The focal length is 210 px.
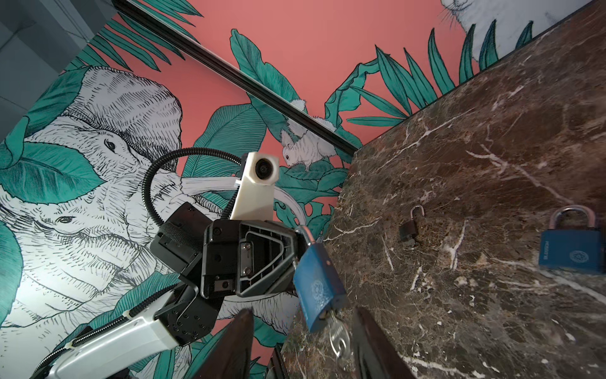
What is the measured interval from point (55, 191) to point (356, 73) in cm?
88.2

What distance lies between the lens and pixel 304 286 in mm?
134

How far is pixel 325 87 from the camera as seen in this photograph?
67.0cm

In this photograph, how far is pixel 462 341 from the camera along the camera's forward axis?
0.249 metres

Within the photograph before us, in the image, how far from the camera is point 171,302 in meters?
0.308

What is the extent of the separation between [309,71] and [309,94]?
8.7 centimetres

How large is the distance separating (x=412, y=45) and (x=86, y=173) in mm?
906

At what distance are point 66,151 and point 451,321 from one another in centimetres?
95.7

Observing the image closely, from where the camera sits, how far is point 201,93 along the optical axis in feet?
2.442

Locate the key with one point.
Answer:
[337, 331]

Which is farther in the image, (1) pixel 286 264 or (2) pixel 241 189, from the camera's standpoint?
(2) pixel 241 189

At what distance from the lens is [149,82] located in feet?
2.279

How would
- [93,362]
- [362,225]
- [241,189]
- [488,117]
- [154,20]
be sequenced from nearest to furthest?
[241,189]
[93,362]
[488,117]
[362,225]
[154,20]

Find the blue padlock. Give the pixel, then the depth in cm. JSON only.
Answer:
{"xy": [316, 282], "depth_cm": 12.4}

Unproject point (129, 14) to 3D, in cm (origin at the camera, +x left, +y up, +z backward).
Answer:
(55.3, 55.1, -68.6)

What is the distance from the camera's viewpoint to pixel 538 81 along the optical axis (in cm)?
30.1

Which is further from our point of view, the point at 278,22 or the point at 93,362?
the point at 278,22

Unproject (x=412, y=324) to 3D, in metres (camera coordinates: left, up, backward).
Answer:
(-0.165, -0.176, -0.313)

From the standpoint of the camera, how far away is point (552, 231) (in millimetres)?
210

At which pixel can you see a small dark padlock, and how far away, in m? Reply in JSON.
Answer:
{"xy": [409, 230], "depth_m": 0.387}
